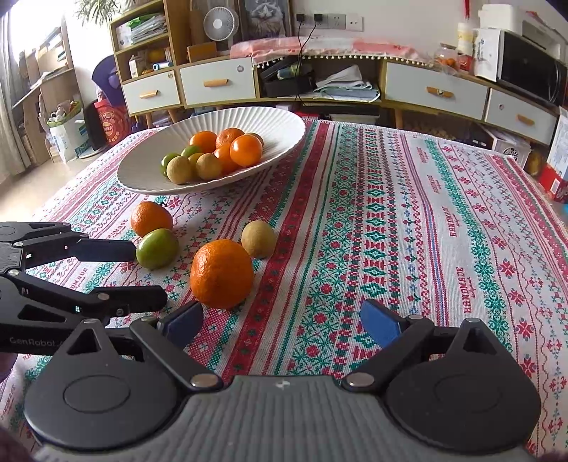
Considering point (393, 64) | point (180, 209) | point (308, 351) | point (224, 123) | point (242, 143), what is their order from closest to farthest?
point (308, 351) → point (242, 143) → point (180, 209) → point (224, 123) → point (393, 64)

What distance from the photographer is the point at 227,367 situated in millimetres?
133

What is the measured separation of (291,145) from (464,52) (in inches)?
50.17

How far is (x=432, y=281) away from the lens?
158 millimetres

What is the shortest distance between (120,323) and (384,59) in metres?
1.11

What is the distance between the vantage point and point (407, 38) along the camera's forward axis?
86.1cm

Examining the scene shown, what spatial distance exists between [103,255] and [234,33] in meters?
1.22

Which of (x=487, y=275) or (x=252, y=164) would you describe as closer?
(x=487, y=275)

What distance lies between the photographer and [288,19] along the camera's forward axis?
36.39 inches

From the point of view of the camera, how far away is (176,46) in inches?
35.56

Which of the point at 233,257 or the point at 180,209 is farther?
the point at 180,209

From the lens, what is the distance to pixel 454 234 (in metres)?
0.18

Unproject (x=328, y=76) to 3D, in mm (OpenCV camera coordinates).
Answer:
(203, -719, 980)

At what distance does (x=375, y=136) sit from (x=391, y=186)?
137mm

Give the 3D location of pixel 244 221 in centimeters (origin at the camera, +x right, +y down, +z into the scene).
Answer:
(-3.0, -1.6, 21.4)

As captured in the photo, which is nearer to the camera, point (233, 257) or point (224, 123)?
point (233, 257)

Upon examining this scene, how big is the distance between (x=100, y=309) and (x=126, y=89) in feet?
4.76

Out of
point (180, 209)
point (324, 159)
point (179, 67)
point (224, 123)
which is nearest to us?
point (180, 209)

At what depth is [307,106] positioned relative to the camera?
1014mm

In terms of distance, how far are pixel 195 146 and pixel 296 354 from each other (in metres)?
0.24

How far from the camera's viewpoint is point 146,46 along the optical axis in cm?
95.1

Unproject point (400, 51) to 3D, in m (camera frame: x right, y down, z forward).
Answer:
(0.471, -0.749, 0.764)

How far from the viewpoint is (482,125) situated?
2.853 feet
